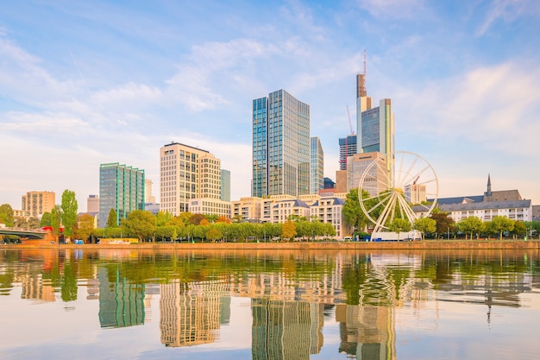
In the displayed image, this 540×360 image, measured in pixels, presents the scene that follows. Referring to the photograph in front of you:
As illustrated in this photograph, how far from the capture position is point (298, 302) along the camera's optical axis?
899 inches

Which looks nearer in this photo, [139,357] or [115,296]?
[139,357]

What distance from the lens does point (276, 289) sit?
28.6m

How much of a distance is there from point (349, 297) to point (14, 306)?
53.2 ft

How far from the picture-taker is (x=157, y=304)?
22.9 meters

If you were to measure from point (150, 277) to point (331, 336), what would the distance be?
1036 inches

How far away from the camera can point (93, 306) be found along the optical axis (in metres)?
22.5

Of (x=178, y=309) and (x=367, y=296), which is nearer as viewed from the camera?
(x=178, y=309)

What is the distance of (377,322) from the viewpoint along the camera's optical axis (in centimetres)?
1775

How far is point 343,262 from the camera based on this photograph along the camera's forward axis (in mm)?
61438

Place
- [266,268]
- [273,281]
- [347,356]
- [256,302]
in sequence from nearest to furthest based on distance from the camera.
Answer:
[347,356], [256,302], [273,281], [266,268]

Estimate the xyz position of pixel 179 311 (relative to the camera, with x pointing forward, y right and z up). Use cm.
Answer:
(2077, -384, -559)

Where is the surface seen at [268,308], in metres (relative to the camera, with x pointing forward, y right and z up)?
(21.20, -0.06, -5.60)

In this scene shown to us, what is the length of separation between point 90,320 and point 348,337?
10.2m

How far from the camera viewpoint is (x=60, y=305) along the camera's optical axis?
2323 centimetres

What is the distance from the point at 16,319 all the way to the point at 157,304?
5938 mm

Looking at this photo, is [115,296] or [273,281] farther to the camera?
[273,281]

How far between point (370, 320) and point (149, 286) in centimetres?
1772

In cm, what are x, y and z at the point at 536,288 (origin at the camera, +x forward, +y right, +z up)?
(2977, 1627, -664)

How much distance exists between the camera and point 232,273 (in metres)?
43.2

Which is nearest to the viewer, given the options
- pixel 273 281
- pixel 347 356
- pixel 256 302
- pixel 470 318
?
pixel 347 356

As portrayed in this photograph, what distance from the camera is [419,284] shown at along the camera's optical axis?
31.6 meters

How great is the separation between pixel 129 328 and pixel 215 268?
3434 centimetres
